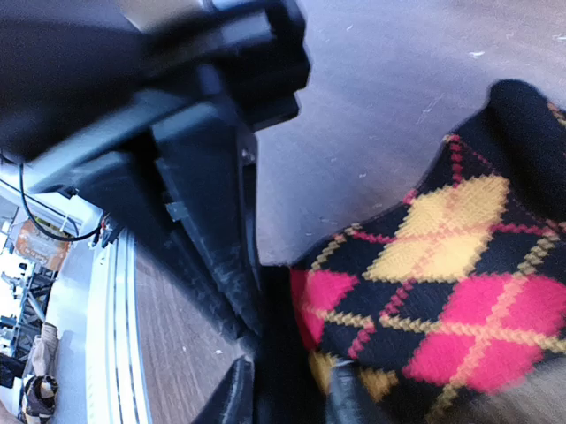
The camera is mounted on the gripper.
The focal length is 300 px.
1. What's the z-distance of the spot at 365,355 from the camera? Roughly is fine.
8 cm
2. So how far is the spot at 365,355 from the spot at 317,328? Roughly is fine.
2 cm
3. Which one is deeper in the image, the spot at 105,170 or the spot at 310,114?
the spot at 310,114
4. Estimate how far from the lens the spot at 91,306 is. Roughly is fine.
31 cm
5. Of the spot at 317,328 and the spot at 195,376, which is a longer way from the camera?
the spot at 195,376
